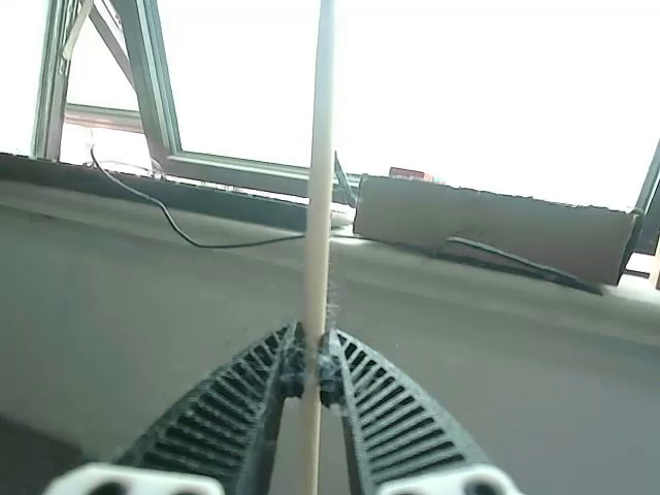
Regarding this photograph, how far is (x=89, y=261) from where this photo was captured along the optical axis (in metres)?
0.492

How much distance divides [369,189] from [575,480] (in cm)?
26.4

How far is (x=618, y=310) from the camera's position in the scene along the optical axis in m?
0.313

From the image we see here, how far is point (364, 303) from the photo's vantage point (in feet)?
1.281

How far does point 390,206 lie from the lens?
0.344m

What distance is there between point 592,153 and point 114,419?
28.56 inches

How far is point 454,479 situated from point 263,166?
2.623 feet

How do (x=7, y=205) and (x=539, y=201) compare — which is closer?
(x=539, y=201)

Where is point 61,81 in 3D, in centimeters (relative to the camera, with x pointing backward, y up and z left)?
(-69.6, 24.8, 41.8)

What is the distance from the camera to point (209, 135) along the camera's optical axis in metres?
0.863

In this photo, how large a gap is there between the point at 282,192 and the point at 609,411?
0.600 m

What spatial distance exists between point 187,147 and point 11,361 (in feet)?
1.613

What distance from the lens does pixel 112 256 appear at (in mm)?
481

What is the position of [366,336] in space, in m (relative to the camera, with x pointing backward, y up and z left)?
(-0.393, -0.075, -0.021)

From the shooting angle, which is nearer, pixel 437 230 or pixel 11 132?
pixel 437 230

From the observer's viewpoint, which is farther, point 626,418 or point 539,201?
point 626,418

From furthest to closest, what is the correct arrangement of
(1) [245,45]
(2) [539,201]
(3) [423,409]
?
(1) [245,45]
(2) [539,201]
(3) [423,409]

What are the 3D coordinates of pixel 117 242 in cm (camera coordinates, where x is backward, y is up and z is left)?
(-47.7, 0.5, 22.9)

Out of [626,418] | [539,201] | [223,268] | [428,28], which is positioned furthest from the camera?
[428,28]

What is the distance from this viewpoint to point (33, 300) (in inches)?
20.55

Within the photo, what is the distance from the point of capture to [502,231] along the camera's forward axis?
12.50 inches

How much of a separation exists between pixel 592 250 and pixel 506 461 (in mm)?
178

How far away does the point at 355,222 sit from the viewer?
1.180ft
